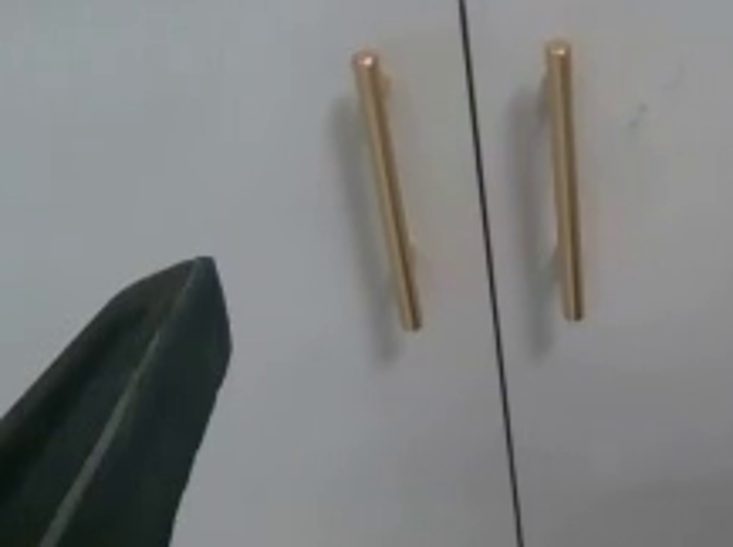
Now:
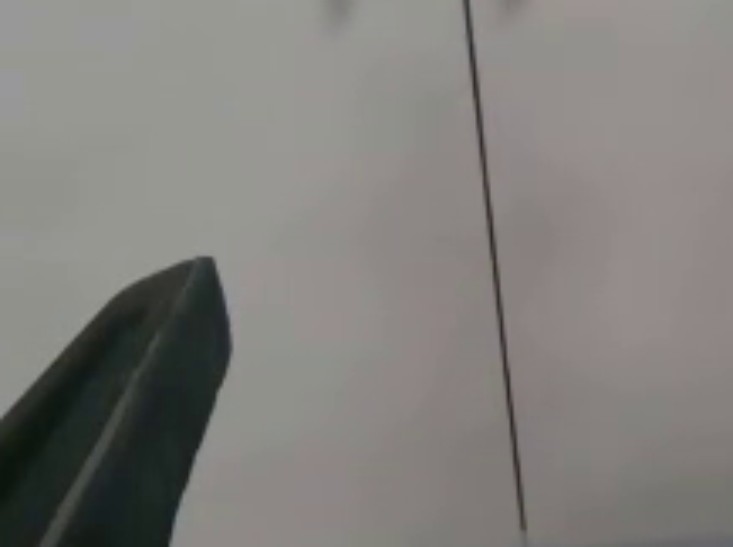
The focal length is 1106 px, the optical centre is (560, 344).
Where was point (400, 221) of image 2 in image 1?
[435, 497]
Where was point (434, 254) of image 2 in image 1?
[464, 518]
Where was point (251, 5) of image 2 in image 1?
[307, 342]
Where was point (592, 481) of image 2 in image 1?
out of view
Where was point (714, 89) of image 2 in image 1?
[717, 399]
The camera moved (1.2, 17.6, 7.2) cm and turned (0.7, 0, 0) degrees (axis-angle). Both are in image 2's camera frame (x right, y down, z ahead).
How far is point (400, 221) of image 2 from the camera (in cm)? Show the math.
In image 1: (435, 497)
Lens distortion: small
Without the rotation = (435, 497) rotated by (-0.7, 0, 0) degrees = (435, 511)
Shift in y = 511 − 221 = 290 px
Pixels from centre = 511 − 344 = 167 px
Depth = (focal length × move down − pixels from centre × move ahead) ÷ shift = (1106 × 17.6 − 167 × 7.2) ÷ 290 = (19465.6 − 1202.4) ÷ 290 = 18263.2 ÷ 290 = 63.0 cm
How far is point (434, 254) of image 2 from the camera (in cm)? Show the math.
In image 1: (464, 518)
Lens distortion: small
Without the rotation = (464, 518) rotated by (-0.7, 0, 0) degrees = (464, 532)
Shift in y = 532 − 254 = 278 px
Pixels from centre = 532 − 344 = 188 px
Depth = (focal length × move down − pixels from centre × move ahead) ÷ shift = (1106 × 17.6 − 188 × 7.2) ÷ 278 = (19465.6 − 1353.6) ÷ 278 = 18112 ÷ 278 = 65.2 cm
